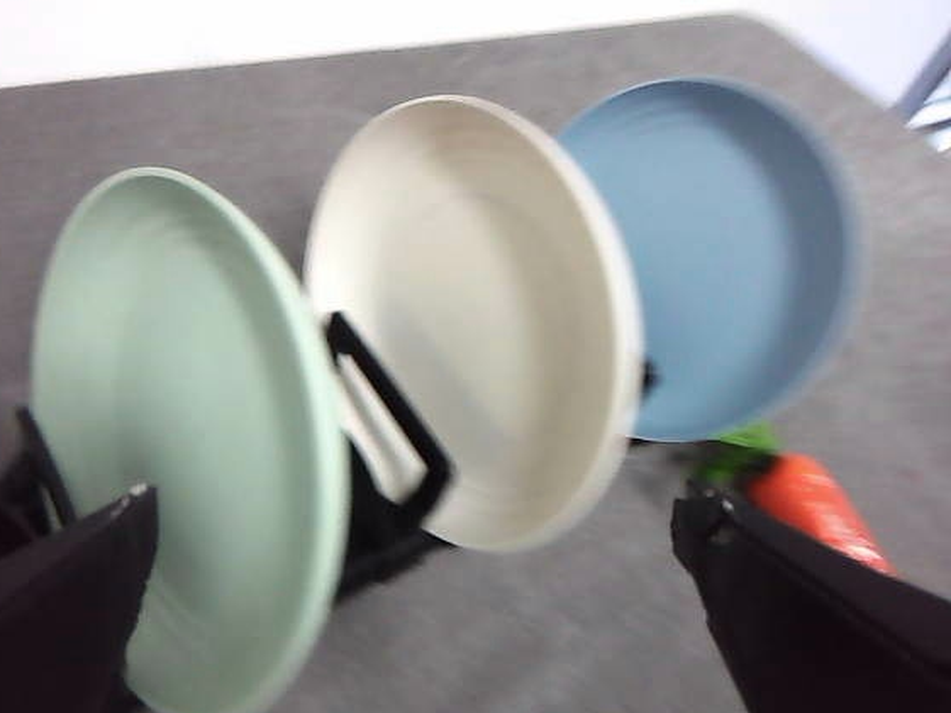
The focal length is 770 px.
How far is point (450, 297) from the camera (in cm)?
38.1
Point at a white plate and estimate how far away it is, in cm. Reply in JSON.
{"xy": [467, 246], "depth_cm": 36.6}
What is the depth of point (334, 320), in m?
0.40
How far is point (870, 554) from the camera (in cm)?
43.8
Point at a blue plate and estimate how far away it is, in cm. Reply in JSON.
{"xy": [722, 192], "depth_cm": 43.5}
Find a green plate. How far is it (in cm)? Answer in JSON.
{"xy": [183, 373], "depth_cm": 31.1}
